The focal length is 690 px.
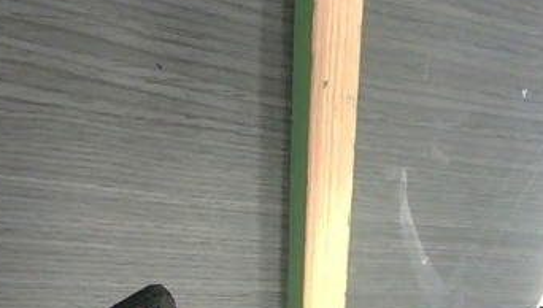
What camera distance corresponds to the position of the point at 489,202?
0.26 metres

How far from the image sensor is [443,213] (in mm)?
254

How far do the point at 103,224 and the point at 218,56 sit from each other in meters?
0.06

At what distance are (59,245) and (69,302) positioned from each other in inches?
0.79

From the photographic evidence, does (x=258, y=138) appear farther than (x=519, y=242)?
No

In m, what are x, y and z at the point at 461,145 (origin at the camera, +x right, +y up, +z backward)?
(0.070, 0.003, -0.248)

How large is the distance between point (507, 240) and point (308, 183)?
94 mm

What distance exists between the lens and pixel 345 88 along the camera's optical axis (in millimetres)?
221

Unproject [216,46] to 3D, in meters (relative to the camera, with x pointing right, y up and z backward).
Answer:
(-0.015, 0.032, -0.216)

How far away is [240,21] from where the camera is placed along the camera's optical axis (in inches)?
8.51

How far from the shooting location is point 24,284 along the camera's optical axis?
221mm

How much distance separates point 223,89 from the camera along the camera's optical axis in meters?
0.22

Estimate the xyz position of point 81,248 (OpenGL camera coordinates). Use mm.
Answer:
(-58, -30, -223)

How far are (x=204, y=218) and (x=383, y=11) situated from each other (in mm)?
89

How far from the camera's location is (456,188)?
0.25m

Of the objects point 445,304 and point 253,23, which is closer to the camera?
point 253,23

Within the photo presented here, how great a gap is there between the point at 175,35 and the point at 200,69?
0.040 ft

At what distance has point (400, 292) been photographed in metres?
0.26

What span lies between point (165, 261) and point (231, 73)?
0.07 m

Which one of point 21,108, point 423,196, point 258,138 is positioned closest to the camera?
point 21,108

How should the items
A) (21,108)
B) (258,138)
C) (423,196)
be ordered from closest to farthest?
1. (21,108)
2. (258,138)
3. (423,196)

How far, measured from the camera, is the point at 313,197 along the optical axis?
0.749 ft
